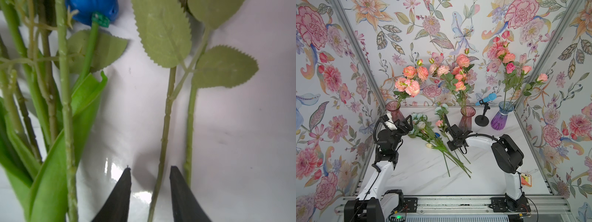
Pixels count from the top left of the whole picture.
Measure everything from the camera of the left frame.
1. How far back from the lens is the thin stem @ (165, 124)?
Roughly 9.9 cm.
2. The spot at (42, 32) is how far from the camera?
Close to 7.9 cm.
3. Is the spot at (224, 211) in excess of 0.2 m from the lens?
No.
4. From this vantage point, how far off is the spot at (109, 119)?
10.2 cm.
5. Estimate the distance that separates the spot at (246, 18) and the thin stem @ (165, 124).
About 9.6 cm.
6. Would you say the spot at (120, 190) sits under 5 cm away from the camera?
No.
